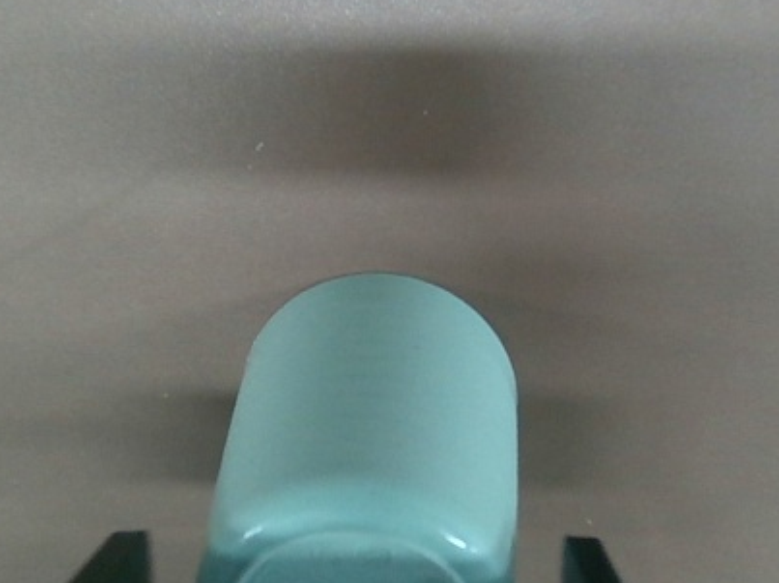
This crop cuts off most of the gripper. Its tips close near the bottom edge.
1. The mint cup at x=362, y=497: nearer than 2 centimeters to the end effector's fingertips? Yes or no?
no
